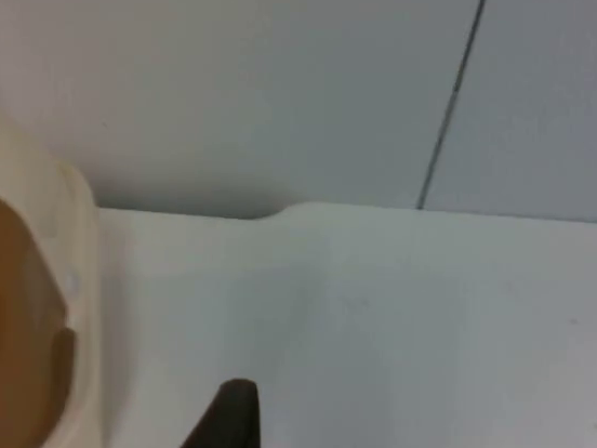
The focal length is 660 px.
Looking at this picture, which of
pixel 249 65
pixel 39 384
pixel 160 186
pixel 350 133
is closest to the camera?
pixel 39 384

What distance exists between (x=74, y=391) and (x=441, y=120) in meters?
0.35

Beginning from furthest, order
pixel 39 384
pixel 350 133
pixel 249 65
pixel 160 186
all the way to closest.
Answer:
pixel 160 186 > pixel 350 133 > pixel 249 65 > pixel 39 384

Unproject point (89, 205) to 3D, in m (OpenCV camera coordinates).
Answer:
(-0.138, -0.012, 0.437)

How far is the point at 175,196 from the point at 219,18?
21.8 centimetres

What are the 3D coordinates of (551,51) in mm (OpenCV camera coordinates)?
(179, -122, 480)

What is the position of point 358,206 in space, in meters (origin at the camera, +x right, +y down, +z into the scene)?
(0.058, -0.017, 0.639)

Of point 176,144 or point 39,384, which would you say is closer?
point 39,384

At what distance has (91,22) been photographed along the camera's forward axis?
1.611 ft

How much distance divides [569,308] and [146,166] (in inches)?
15.64

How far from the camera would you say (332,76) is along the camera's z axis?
513 mm

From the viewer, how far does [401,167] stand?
59.0cm

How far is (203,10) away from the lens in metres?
0.47

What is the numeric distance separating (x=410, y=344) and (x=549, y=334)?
11.7 centimetres

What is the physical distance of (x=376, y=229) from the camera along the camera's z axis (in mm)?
622

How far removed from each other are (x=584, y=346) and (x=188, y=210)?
0.38m

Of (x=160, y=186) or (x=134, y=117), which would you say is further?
(x=160, y=186)

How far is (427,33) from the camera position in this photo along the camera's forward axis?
1.561 feet

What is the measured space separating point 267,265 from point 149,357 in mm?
132

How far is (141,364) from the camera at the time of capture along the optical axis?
1.721ft

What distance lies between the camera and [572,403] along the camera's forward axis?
1.688ft

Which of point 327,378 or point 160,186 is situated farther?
point 160,186

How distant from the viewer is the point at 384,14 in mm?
466
